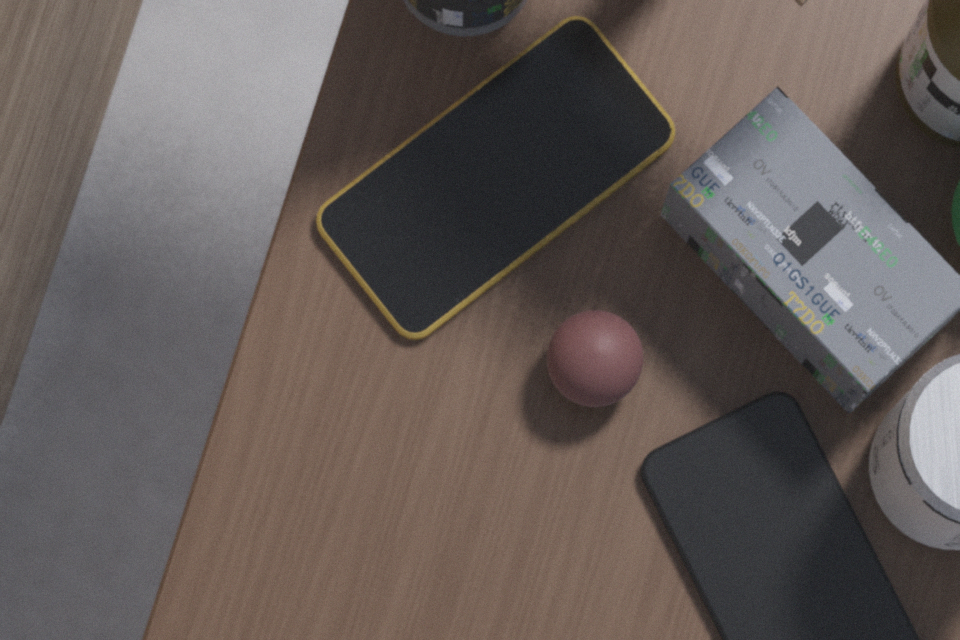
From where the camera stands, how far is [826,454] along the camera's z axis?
1.508 metres

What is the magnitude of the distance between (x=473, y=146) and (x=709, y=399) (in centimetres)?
15.6

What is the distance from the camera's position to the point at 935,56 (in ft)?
4.703

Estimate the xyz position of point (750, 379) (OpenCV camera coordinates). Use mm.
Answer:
(121, 27, 1513)

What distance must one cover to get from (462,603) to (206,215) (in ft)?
3.187

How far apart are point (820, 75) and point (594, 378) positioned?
0.184 metres

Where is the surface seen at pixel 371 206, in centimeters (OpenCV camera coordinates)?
(-4.9, -5.1, 151.6)

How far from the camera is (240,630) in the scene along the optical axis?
4.899 ft

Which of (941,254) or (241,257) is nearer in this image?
(941,254)

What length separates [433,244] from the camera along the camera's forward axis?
151.4cm

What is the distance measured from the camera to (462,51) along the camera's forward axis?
153.7 cm

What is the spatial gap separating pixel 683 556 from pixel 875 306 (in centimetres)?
14.3

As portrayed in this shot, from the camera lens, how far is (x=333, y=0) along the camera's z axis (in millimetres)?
2454

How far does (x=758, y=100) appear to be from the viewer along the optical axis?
153.4cm

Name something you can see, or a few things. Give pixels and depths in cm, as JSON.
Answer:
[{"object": "ball", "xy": [595, 358], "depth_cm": 147.1}, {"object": "box", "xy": [813, 249], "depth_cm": 145.1}]

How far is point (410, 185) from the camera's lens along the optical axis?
4.980 ft

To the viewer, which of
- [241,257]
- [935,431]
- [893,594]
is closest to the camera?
[935,431]

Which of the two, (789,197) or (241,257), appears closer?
(789,197)
